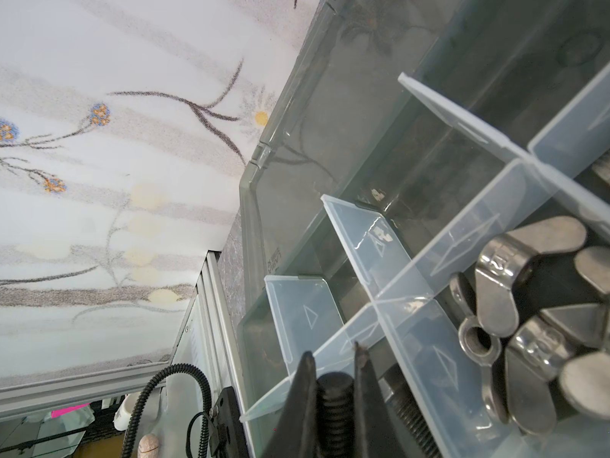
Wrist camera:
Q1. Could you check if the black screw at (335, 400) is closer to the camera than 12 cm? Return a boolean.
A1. True

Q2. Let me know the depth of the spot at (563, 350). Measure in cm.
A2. 8.3 cm

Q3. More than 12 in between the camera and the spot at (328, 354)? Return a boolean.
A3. False

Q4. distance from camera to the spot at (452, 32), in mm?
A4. 105 mm

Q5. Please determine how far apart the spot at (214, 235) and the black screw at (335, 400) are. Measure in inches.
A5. 17.1 in

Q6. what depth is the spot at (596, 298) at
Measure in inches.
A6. 3.4 in

